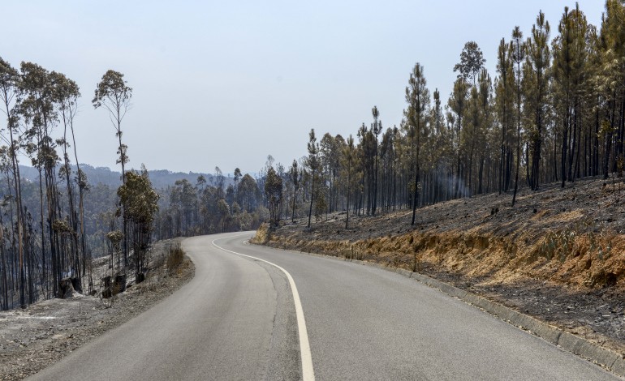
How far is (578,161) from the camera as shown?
121 feet

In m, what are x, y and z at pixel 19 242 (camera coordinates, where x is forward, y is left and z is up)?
(36.75, 25.85, -4.63)

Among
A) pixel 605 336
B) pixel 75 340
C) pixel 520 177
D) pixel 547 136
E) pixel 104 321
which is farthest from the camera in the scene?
pixel 520 177

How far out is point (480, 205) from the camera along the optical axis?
2983cm

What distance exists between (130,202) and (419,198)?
47.9 metres

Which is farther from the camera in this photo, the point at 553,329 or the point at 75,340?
the point at 75,340

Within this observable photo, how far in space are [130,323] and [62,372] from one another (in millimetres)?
3422

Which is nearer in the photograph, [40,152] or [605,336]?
[605,336]

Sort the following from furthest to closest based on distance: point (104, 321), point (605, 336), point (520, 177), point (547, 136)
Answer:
point (520, 177)
point (547, 136)
point (104, 321)
point (605, 336)

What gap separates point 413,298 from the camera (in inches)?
394

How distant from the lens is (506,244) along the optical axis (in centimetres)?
1455

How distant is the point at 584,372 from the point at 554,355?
647mm

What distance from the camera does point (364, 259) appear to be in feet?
76.8

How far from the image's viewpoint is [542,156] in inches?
2388

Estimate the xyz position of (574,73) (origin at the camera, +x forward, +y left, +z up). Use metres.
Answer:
(30.67, -19.30, 8.65)

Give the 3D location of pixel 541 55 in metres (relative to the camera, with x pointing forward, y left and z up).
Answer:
(29.27, -16.13, 9.51)

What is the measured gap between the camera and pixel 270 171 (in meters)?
67.2

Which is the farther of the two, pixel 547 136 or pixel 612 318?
pixel 547 136

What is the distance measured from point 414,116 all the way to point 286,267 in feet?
60.1

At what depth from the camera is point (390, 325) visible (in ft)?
23.8

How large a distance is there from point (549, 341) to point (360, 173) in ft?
190

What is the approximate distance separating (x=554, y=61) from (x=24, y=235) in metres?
53.6

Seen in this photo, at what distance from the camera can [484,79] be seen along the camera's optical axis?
165 feet
